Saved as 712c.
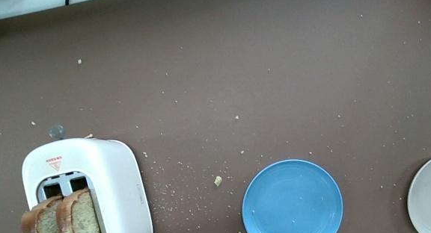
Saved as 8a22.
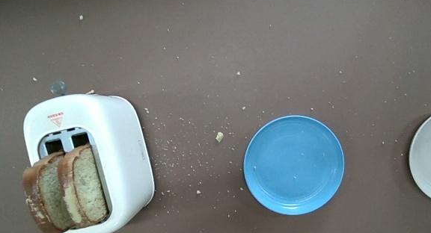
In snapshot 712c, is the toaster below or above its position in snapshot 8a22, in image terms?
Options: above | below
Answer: below
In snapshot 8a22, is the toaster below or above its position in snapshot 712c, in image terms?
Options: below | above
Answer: above
